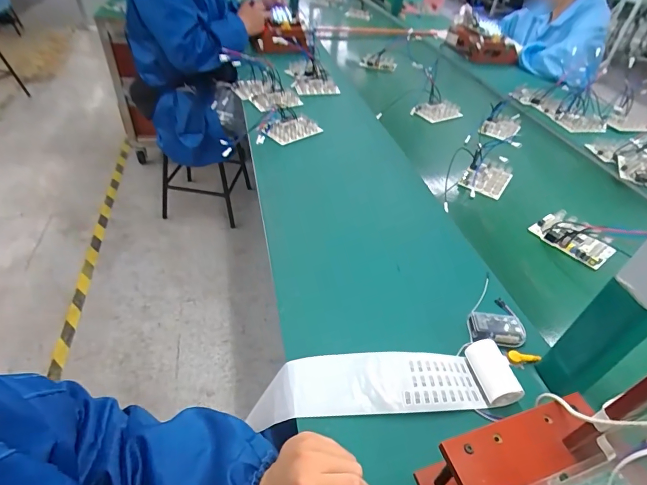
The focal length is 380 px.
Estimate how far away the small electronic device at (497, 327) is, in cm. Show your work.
Edge pixels: (468, 327), (525, 333)
Physical size across the line of sight: about 7.7 cm
Size in the image = sqrt((525 - 468)^2 + (333 - 327)^2) = 57 px
Depth = focal length * physical size / size in the image = 380 * 7.7 / 57 = 51.3 cm
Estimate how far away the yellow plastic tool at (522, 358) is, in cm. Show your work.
Edge pixels: (506, 353), (540, 360)
Physical size across the line of sight: about 4.4 cm
Size in the image = sqrt((540 - 506)^2 + (360 - 353)^2) = 35 px
Depth = focal length * physical size / size in the image = 380 * 4.4 / 35 = 47.8 cm
